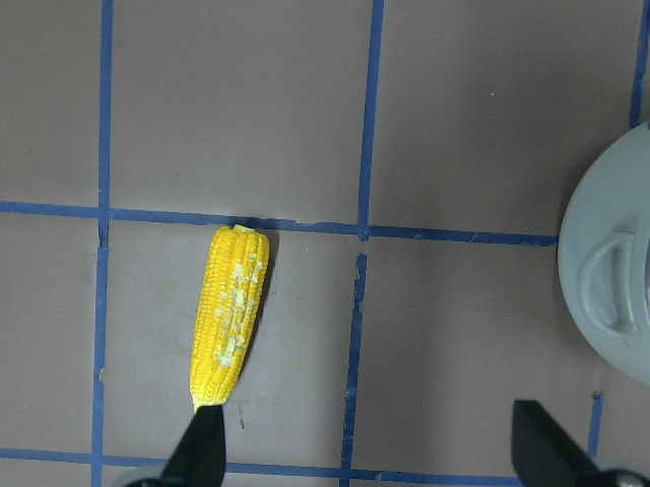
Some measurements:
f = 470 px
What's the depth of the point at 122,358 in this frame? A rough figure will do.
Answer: 445 millimeters
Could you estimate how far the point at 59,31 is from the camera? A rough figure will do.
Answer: 416 millimeters
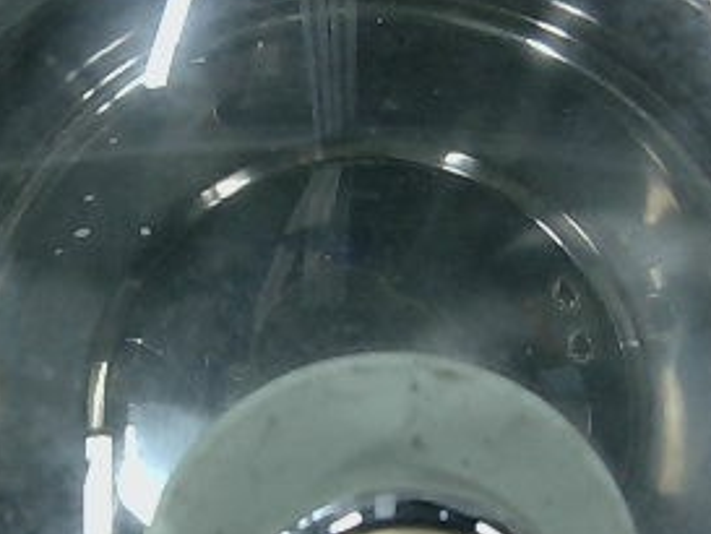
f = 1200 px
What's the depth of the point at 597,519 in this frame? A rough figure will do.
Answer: 163 millimeters
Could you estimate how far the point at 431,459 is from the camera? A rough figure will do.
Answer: 153 millimeters
